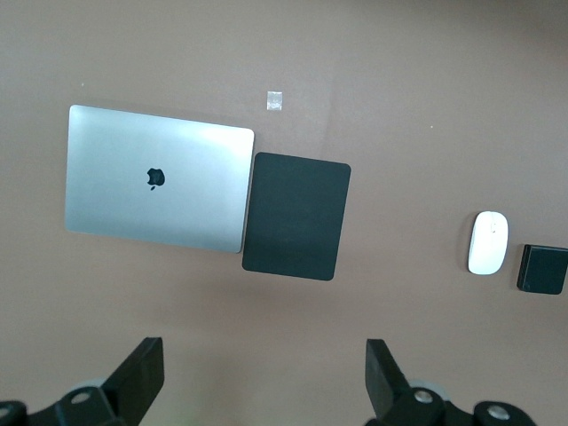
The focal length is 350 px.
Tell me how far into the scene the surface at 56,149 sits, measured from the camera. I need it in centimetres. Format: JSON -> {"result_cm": 57}
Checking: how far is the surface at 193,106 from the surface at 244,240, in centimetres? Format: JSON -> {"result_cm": 24}
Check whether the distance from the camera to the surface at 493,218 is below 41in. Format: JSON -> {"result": true}
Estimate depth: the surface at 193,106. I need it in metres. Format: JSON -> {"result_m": 0.56}
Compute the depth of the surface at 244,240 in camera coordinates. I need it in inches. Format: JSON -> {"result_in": 24}
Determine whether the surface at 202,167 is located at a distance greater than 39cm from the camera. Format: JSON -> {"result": true}
